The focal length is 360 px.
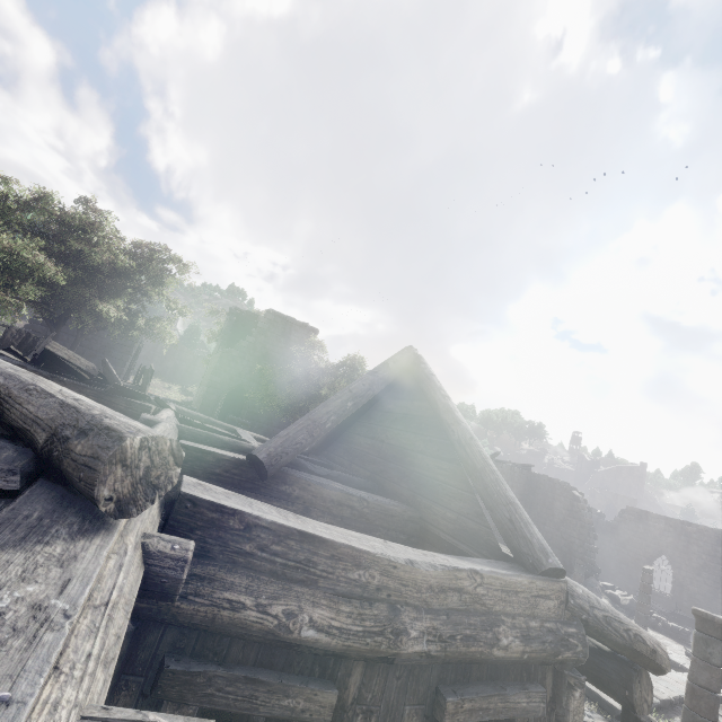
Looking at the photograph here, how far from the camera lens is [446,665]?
133 inches

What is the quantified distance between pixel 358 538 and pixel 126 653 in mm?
1805

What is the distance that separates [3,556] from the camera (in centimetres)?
142

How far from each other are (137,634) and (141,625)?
0.19ft

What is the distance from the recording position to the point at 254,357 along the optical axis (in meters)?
25.3

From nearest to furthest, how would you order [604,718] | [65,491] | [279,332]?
[65,491]
[604,718]
[279,332]

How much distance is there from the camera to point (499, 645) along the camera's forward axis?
3498 millimetres

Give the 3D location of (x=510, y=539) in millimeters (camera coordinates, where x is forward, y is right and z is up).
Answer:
(4492, 1860, -2225)

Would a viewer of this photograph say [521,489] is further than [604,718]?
Yes

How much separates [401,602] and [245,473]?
2783mm

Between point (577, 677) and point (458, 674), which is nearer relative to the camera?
point (458, 674)

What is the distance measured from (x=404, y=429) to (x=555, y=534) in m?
26.5

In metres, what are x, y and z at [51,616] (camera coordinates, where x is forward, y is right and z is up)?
(1.27, -1.09, -0.90)

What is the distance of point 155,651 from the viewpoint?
96.9 inches

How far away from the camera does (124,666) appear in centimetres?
238

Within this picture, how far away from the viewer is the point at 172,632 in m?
2.51

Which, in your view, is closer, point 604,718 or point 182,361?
point 604,718

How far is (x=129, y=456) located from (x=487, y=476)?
4.67 metres

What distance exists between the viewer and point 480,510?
5207 millimetres

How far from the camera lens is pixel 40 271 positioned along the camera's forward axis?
10812 mm

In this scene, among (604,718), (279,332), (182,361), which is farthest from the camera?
(182,361)

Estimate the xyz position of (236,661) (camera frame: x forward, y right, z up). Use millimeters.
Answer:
(2668, -921, -2222)

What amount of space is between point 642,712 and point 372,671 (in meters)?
4.53
